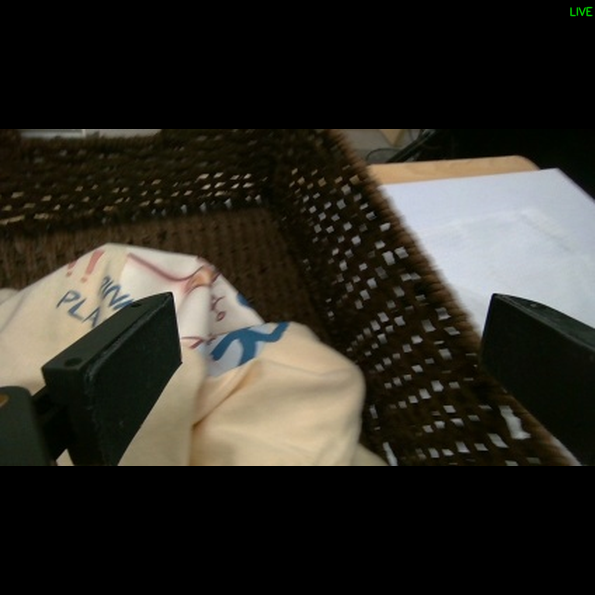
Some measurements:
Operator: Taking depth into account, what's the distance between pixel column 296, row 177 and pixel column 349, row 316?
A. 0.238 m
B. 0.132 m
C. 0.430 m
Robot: B
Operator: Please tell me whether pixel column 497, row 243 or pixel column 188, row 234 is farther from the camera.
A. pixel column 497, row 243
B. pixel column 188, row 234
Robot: A
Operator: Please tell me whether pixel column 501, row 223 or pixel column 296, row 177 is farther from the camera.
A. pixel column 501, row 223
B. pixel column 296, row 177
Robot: A
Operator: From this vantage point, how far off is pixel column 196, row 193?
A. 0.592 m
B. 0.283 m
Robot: B
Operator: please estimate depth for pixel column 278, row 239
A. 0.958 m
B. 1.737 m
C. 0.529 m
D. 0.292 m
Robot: D
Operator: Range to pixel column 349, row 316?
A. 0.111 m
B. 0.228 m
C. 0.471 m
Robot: B
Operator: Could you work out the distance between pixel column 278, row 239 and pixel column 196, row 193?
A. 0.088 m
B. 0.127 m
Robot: A
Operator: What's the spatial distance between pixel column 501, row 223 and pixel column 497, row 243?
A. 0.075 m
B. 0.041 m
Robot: B
